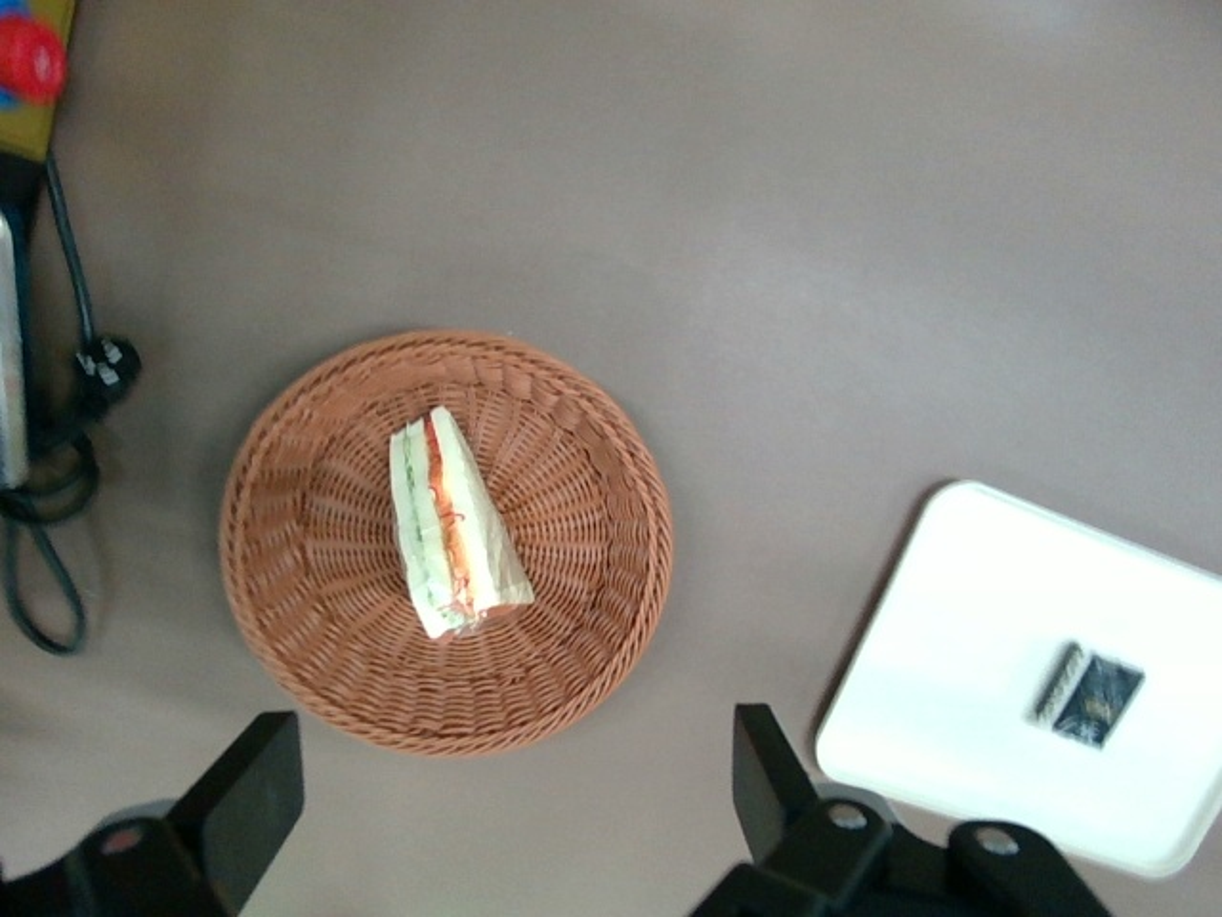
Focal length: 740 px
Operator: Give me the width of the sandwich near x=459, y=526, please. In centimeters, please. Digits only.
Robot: 6.5
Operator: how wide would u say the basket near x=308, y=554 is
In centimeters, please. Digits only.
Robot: 29.3
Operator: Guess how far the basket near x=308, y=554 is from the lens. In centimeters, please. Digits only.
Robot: 52.1
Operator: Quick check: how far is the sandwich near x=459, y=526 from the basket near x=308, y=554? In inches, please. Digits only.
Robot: 5.2
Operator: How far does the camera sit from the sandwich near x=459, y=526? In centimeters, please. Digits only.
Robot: 46.6
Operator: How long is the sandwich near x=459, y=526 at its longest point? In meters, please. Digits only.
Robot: 0.136
